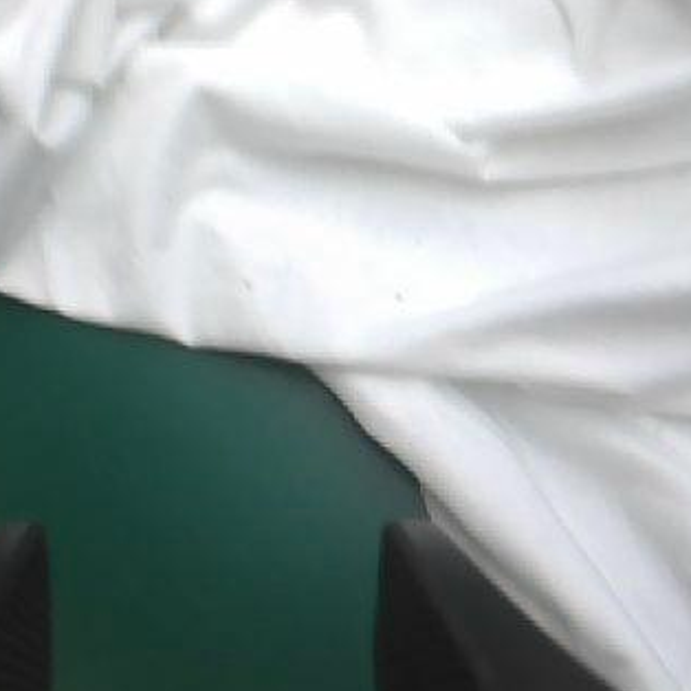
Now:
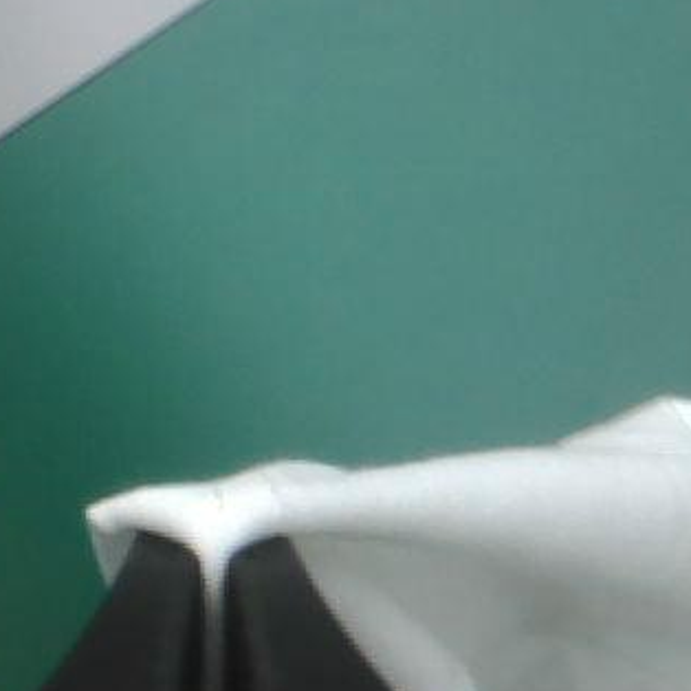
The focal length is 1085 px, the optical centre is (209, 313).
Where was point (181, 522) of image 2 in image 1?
moved
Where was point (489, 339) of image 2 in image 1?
out of view
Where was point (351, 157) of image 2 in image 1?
out of view
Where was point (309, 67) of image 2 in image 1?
out of view
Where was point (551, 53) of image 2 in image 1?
out of view
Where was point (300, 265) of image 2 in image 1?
out of view
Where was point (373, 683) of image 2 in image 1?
on the gripper
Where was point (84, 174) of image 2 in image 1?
out of view
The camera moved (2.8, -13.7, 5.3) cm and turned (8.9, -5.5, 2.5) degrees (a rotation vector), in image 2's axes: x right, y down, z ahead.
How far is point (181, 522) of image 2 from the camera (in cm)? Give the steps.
Match in image 1: it moved, so can't triangulate
Depth by eye ≈ 11.1 cm
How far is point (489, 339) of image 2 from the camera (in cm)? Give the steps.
Match in image 1: out of view, so can't triangulate
Depth by eye ≈ 39.7 cm
